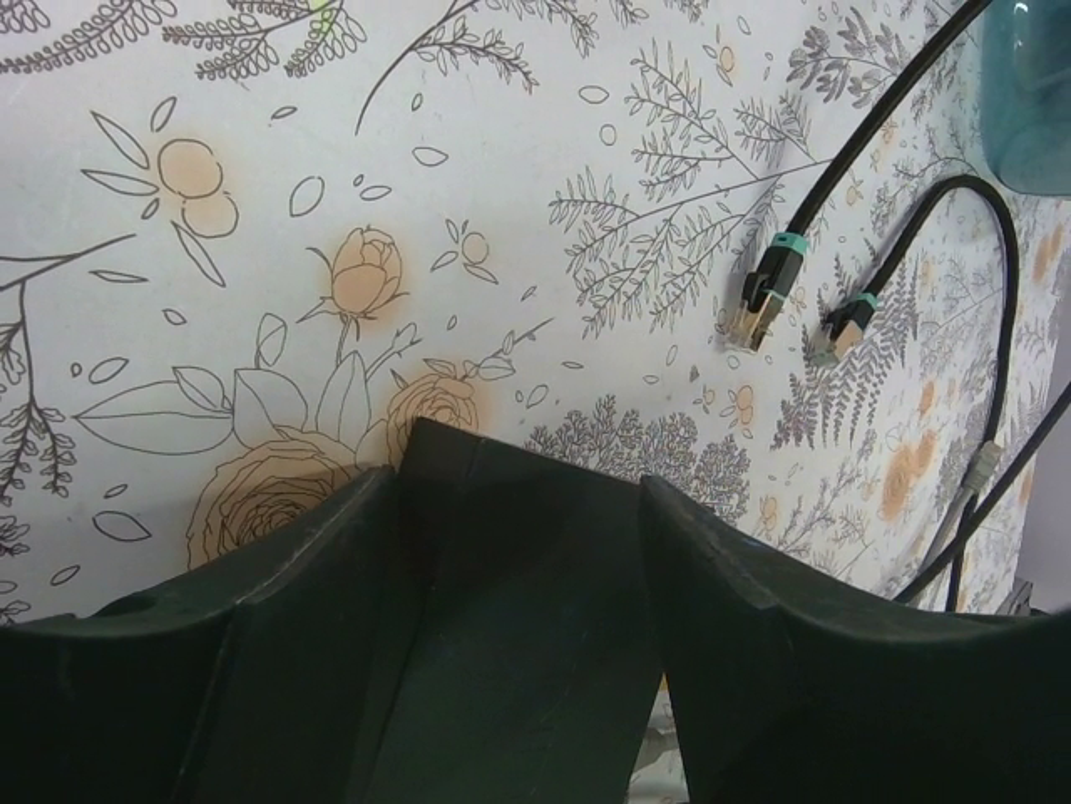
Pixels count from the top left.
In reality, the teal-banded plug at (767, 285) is 1.5 cm wide.
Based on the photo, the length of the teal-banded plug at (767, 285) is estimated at 4.2 cm.
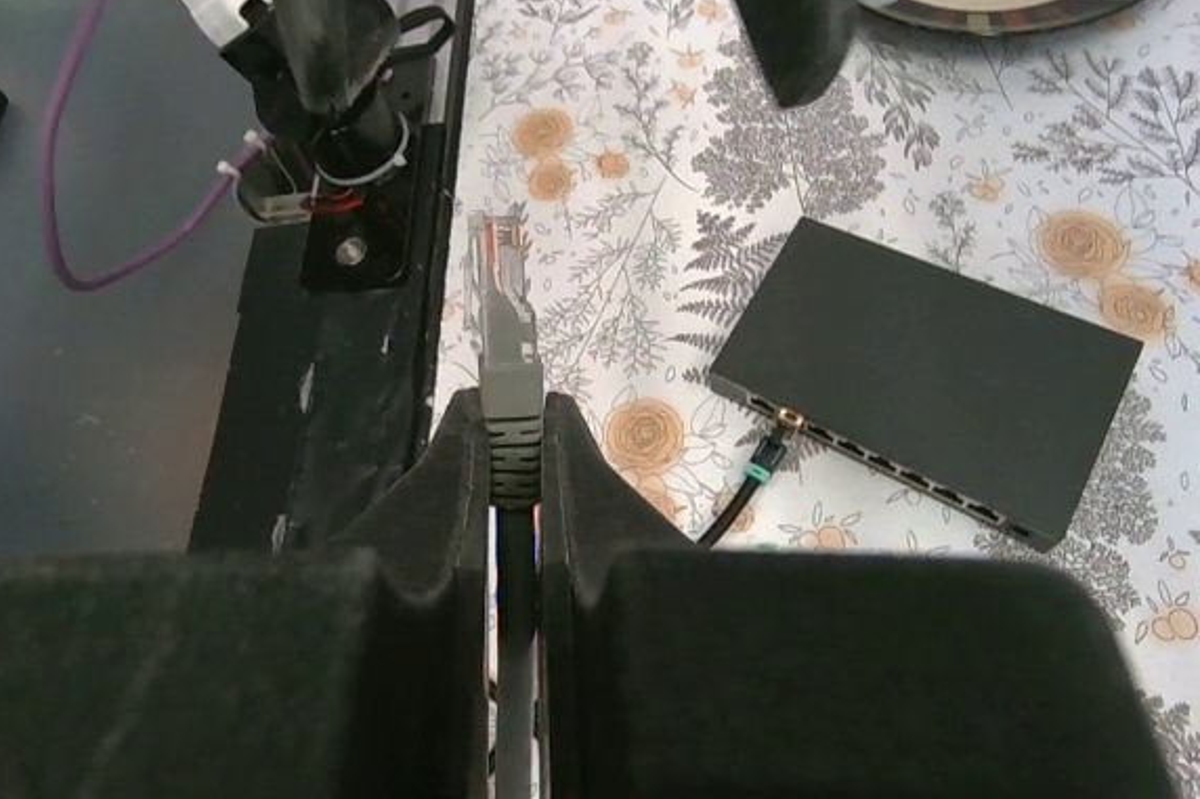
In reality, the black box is 9.9 cm wide.
